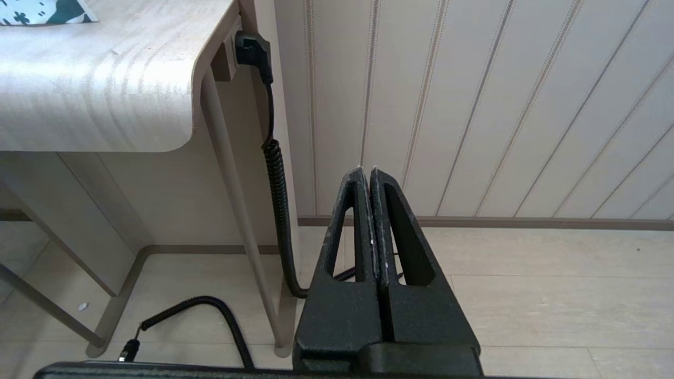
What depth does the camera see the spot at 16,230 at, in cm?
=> 113.3 cm
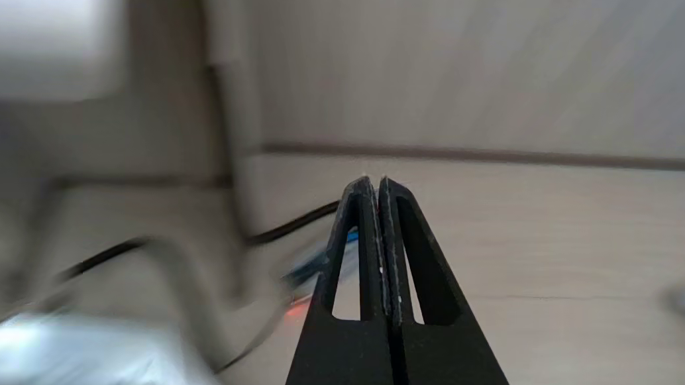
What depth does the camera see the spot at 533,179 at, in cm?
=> 113.8 cm
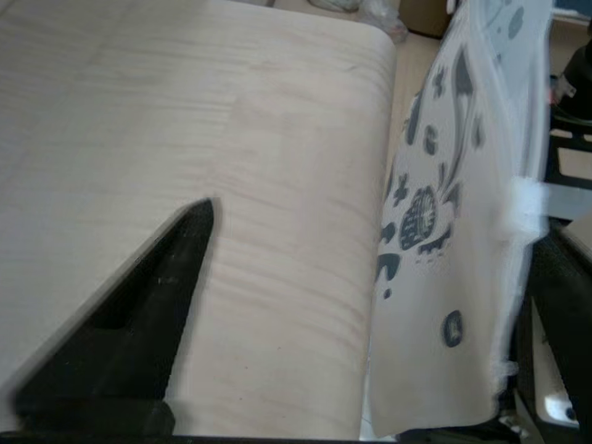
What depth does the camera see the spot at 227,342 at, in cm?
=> 23.6 cm
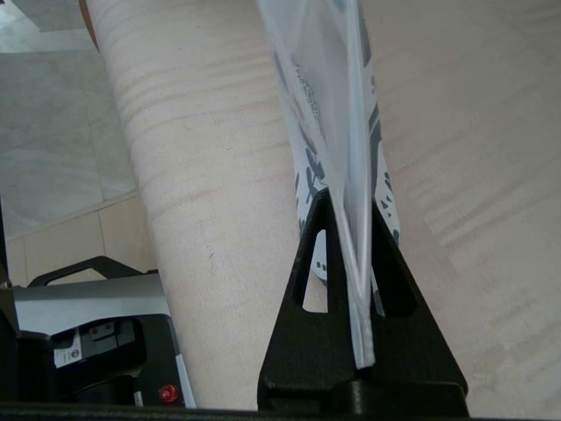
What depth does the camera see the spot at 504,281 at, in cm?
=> 15.7 cm
